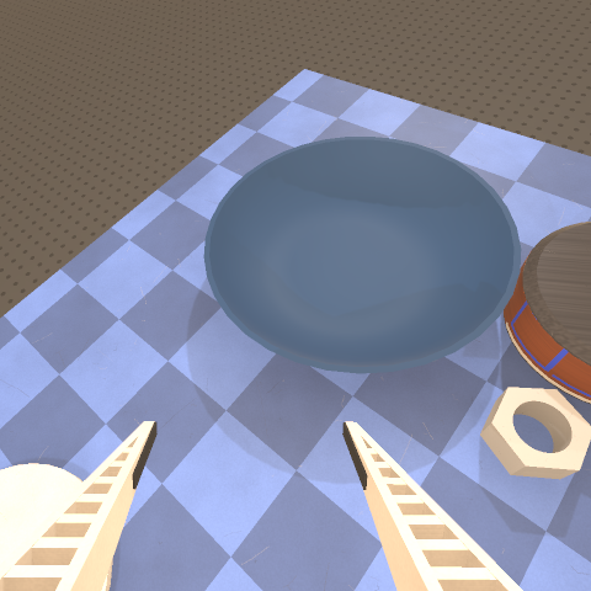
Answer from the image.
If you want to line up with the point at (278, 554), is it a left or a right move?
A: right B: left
A
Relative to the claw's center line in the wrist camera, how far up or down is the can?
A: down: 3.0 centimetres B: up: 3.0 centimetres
B
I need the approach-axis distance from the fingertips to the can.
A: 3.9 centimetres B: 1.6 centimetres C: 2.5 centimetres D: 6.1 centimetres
A
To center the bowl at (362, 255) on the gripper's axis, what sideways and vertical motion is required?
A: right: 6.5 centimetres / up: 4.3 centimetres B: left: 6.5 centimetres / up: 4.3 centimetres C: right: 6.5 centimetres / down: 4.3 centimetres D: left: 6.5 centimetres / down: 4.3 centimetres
A
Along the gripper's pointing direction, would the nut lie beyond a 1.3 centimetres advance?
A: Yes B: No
A
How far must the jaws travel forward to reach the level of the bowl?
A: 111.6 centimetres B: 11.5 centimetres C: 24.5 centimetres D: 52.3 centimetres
B
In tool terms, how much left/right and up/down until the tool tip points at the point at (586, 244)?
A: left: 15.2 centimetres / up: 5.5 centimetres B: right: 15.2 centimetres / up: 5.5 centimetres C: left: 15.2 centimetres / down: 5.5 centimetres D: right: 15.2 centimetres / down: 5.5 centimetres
B
